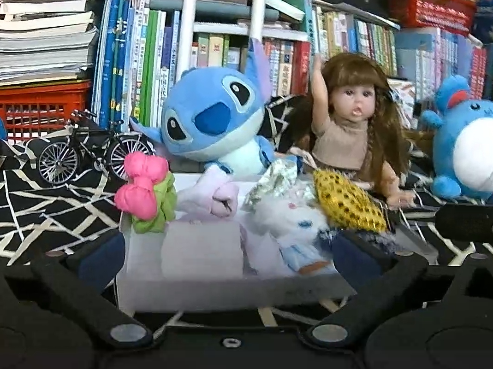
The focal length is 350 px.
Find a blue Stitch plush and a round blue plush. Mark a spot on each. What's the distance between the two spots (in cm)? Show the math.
Blue Stitch plush: pixel (210, 117), depth ≈ 43.5 cm
Round blue plush: pixel (478, 146), depth ≈ 48.7 cm
Gap across the image ≈ 45.5 cm
Depth gap = 48.7 - 43.5 = 5.2 cm
Distance = √(gap across the image² + depth gap²) = √(45.5² + 5.2²) = 45.8 cm
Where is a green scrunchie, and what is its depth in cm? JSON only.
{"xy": [165, 199], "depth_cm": 35.5}
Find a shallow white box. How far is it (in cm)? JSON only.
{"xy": [233, 293], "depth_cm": 25.1}
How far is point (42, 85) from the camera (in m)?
0.450
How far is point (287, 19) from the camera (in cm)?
57.5
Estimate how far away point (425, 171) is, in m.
0.593
